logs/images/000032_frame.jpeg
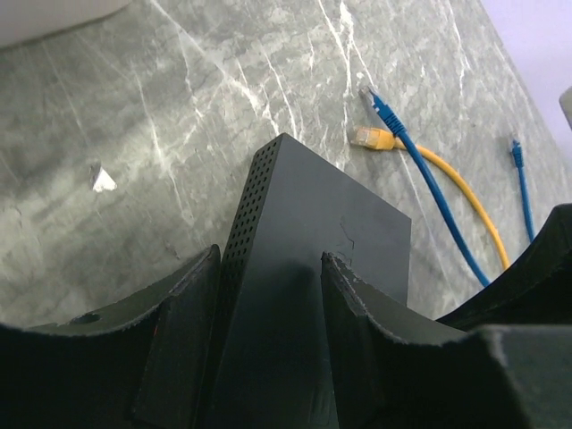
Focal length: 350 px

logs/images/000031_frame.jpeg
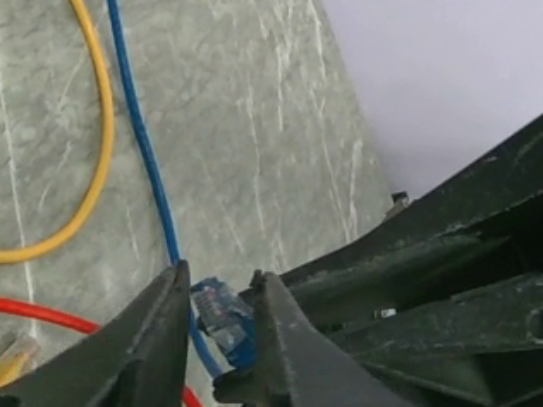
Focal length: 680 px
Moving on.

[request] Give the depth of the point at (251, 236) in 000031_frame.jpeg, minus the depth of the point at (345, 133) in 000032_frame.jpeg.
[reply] 25.0 cm
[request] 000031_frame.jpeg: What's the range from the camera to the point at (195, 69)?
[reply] about 47.0 cm
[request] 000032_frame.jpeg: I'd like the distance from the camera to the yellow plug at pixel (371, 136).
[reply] about 24.2 cm
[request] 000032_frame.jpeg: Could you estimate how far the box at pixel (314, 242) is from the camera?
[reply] about 15.7 cm
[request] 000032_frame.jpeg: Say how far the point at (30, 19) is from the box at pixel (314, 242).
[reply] about 14.3 cm
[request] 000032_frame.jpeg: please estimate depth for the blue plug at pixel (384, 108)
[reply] about 25.5 cm
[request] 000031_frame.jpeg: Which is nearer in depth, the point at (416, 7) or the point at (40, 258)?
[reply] the point at (40, 258)
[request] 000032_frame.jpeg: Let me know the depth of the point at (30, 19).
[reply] about 13.4 cm
